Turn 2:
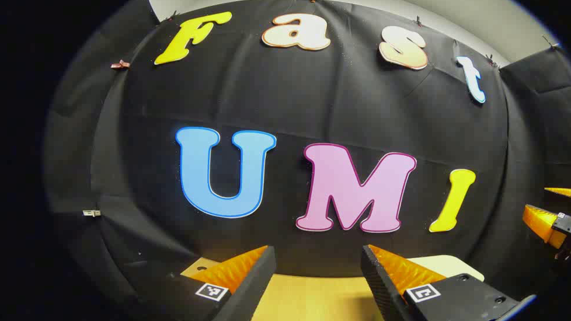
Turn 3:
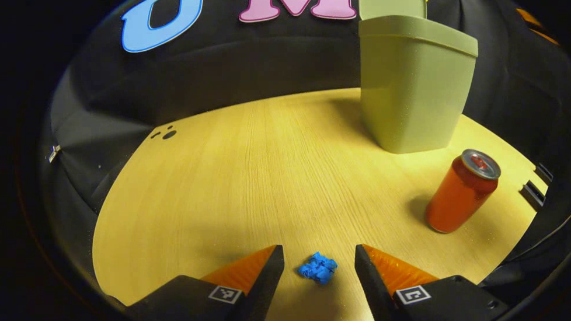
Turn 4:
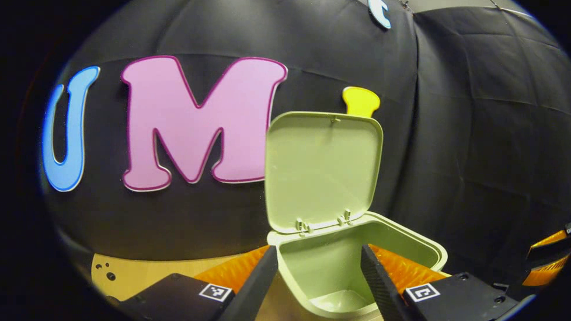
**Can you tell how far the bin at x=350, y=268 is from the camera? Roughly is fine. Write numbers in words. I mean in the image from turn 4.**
thirty-three centimetres

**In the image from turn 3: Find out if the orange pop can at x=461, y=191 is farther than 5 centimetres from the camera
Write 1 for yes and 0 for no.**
1

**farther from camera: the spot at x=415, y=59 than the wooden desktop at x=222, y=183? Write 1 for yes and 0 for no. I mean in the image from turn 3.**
0

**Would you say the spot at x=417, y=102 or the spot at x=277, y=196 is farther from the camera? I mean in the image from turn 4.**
the spot at x=417, y=102

